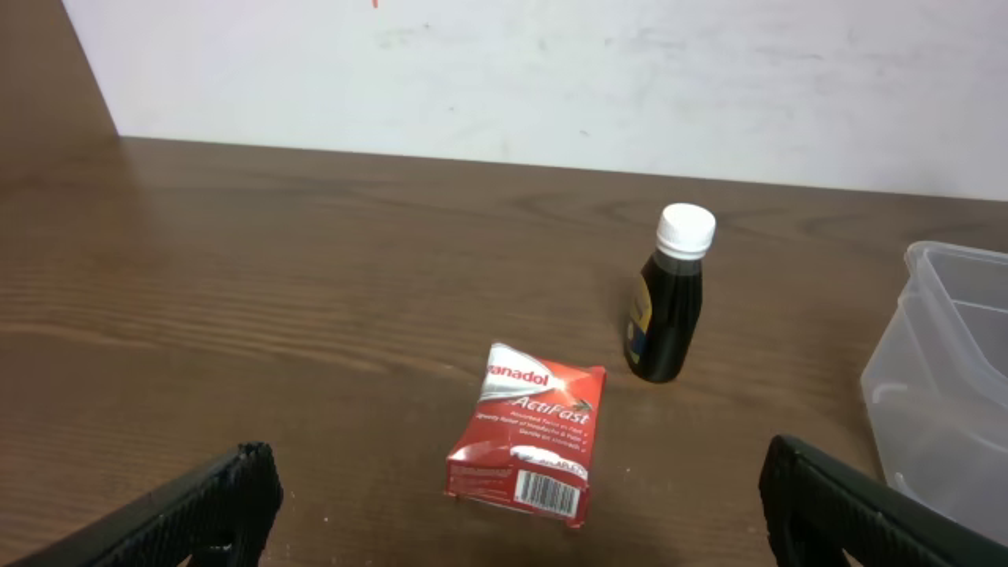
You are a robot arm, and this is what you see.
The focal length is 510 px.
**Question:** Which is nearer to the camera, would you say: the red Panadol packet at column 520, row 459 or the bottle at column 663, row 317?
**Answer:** the red Panadol packet

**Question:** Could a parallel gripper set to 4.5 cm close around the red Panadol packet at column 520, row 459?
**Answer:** no

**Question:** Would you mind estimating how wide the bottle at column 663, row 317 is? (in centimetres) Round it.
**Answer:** 4 cm

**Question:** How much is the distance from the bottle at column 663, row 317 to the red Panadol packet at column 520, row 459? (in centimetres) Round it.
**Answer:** 12 cm

